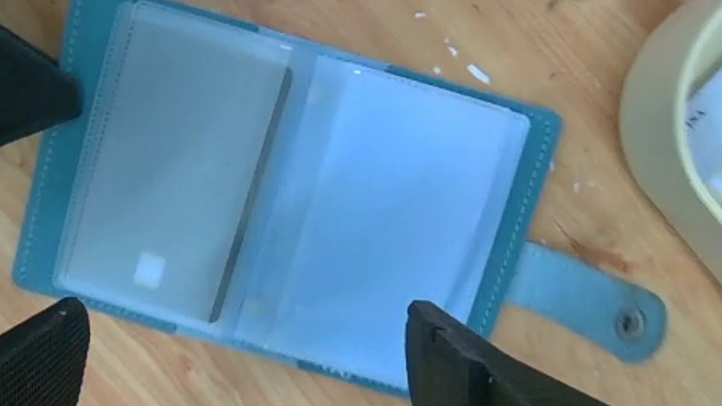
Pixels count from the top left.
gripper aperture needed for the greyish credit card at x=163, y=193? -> 0.06 m
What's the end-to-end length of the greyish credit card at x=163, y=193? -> 0.10 m
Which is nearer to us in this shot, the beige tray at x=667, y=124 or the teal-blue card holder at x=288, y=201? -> The beige tray
